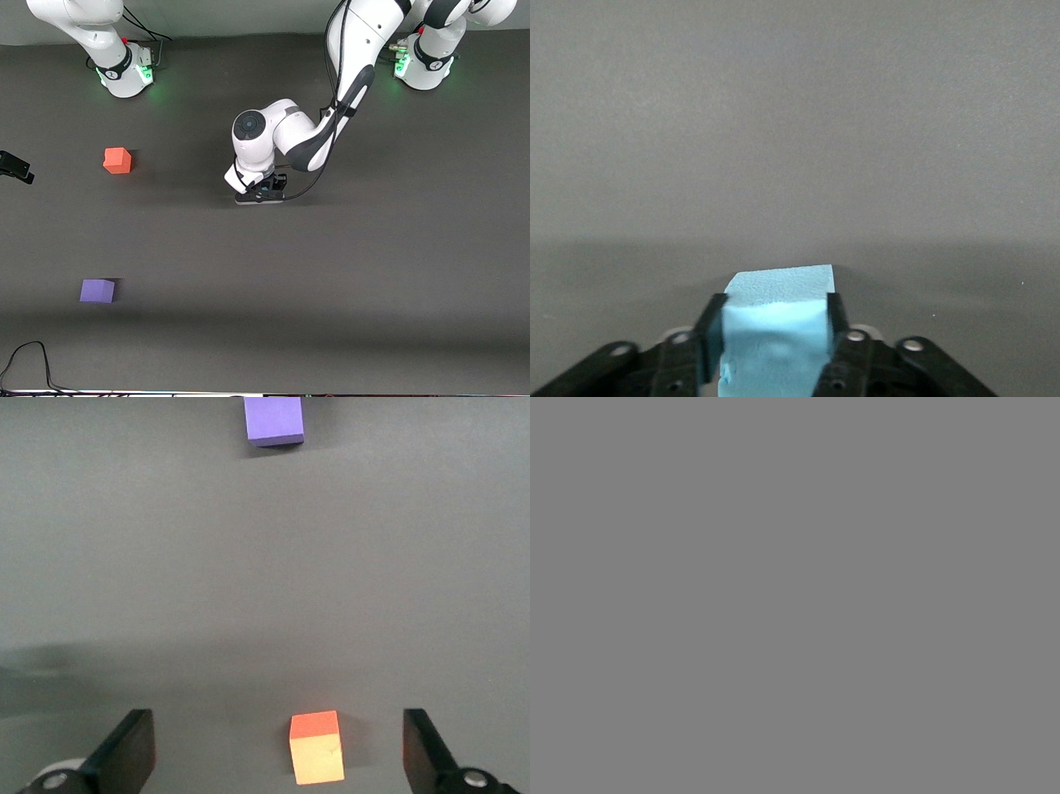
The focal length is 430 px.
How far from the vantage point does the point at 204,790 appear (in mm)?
618

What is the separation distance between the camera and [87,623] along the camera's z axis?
587 millimetres

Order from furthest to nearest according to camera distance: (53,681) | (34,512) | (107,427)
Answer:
(53,681)
(34,512)
(107,427)

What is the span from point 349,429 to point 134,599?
1.142 ft

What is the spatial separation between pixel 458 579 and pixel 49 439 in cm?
54.4

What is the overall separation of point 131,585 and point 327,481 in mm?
286

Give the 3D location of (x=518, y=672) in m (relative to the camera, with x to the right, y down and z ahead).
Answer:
(0.328, 0.101, 0.527)

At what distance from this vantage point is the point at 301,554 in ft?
1.742

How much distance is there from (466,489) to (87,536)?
481 mm

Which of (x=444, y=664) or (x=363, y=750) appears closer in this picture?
(x=444, y=664)

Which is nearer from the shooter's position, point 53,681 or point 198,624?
point 198,624

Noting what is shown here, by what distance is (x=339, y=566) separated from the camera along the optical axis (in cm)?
52.8

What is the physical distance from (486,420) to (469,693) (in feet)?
1.125

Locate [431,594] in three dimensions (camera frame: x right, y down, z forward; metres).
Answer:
(0.209, -0.002, 0.521)

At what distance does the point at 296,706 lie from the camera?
574 mm

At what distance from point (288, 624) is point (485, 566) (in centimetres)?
25.7

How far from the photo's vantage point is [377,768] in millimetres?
578

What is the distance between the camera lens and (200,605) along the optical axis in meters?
0.561

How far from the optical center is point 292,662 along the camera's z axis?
1.843 ft

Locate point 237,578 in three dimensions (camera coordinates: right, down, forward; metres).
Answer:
(-0.034, -0.022, 0.548)

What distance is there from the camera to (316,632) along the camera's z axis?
0.549 m

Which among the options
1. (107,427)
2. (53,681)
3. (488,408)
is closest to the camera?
(488,408)

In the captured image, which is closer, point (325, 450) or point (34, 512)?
point (325, 450)
